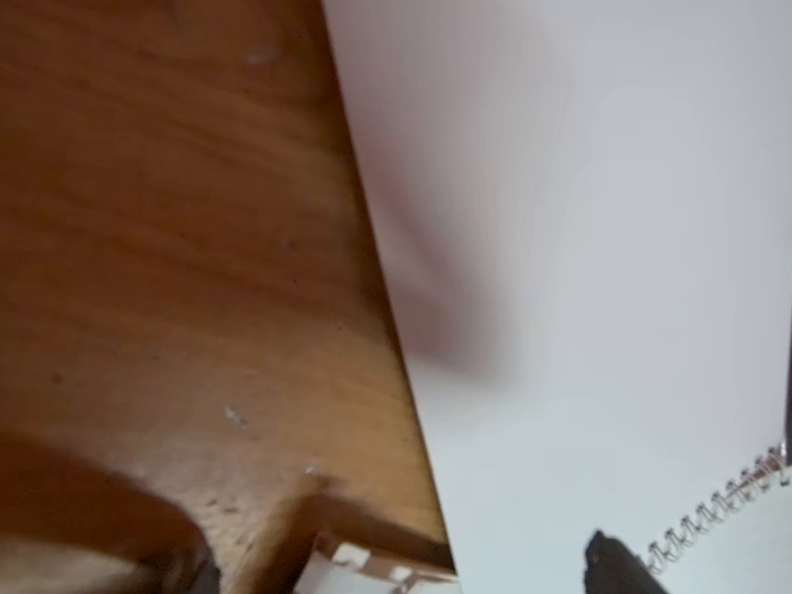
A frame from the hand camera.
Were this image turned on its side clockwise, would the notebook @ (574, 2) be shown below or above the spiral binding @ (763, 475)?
above
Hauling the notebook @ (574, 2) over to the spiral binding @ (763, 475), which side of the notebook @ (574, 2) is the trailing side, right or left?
left
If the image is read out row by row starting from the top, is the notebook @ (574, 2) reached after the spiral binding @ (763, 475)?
no
